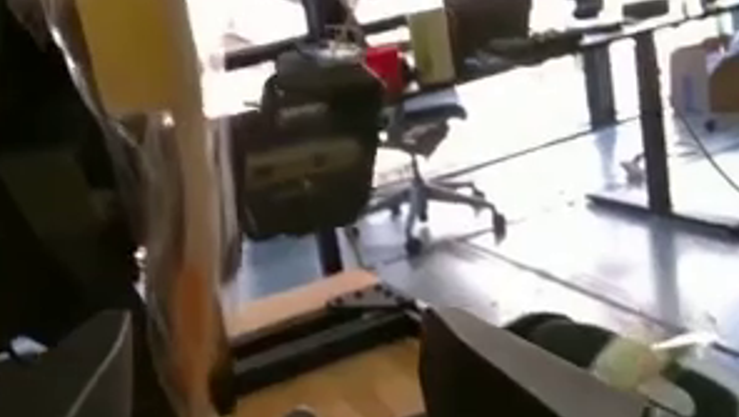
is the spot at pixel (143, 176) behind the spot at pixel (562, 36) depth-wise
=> no
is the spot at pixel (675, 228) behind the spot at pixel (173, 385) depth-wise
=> yes
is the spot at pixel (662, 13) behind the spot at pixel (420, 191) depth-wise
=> no
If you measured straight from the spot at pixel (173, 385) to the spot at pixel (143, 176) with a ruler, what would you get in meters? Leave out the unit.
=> 0.05
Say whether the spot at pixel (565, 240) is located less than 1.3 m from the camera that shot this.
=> no
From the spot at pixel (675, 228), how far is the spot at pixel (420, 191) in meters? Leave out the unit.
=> 1.03
